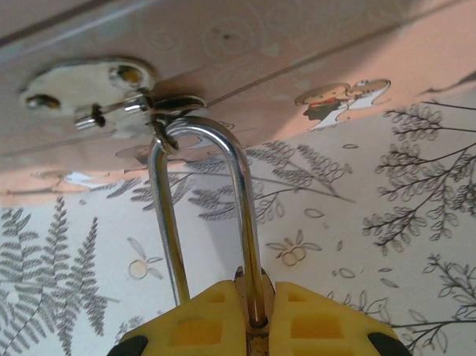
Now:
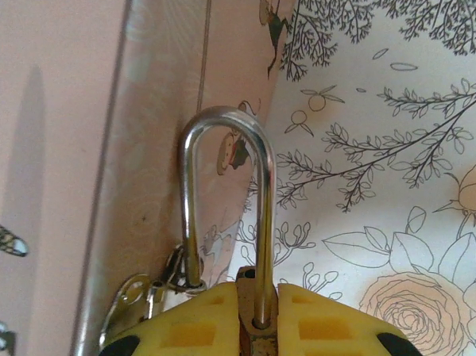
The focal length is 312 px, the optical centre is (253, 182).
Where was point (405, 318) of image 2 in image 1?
out of view
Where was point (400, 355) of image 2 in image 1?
on the gripper
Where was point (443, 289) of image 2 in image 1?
out of view
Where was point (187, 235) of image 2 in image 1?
moved
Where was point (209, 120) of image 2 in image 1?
moved
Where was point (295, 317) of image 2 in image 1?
on the gripper
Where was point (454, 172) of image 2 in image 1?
out of view
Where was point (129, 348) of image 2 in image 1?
on the gripper
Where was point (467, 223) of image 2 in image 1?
out of view
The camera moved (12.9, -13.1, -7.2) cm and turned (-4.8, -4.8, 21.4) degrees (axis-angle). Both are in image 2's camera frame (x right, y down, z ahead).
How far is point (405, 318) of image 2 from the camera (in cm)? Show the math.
Match in image 1: out of view, so can't triangulate
Depth ≈ 12.0 cm
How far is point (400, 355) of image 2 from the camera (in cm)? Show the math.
Match in image 1: it moves with the camera, so can't triangulate
Depth ≈ 5.7 cm
